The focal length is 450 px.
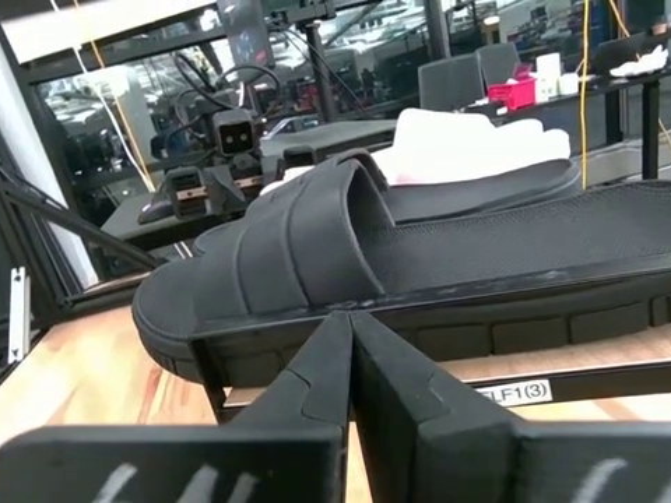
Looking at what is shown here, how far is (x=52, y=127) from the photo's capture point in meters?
3.15

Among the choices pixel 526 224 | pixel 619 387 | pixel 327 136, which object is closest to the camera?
pixel 619 387

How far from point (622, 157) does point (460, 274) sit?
13.621 ft

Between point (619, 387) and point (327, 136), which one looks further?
point (327, 136)

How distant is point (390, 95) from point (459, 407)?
3764mm

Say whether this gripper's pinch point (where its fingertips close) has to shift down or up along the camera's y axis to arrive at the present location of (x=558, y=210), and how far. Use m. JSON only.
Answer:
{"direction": "up", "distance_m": 0.037}

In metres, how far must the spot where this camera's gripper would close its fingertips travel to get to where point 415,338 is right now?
0.06

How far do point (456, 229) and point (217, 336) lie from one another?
124mm

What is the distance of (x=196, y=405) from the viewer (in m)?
0.43

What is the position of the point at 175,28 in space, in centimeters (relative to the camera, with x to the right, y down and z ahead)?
(-112.1, -156.0, 309.2)

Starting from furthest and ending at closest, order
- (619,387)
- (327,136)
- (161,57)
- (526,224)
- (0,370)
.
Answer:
1. (161,57)
2. (327,136)
3. (0,370)
4. (526,224)
5. (619,387)

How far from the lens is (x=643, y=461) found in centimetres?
3.7

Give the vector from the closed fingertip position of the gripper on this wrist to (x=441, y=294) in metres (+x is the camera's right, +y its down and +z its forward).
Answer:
(0.031, -0.004, 0.046)

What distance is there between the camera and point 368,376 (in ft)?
0.27

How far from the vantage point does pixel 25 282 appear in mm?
670

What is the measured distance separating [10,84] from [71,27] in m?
0.57

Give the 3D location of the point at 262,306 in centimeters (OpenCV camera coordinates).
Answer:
(-2.8, 2.1, 17.0)

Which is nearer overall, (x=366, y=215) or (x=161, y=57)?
(x=366, y=215)

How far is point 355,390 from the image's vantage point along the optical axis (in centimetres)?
8.9

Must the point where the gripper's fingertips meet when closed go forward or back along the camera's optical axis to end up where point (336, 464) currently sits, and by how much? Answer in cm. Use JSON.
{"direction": "back", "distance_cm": 7.3}

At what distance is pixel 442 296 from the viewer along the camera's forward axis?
0.508 feet

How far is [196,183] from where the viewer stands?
550 millimetres

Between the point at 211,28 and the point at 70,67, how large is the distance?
3.370 feet

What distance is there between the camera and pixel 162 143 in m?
3.29

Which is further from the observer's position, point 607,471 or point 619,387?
point 619,387

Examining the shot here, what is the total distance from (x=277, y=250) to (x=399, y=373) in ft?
0.34

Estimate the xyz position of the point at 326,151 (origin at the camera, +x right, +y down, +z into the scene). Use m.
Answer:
(-0.022, -0.228, 1.037)
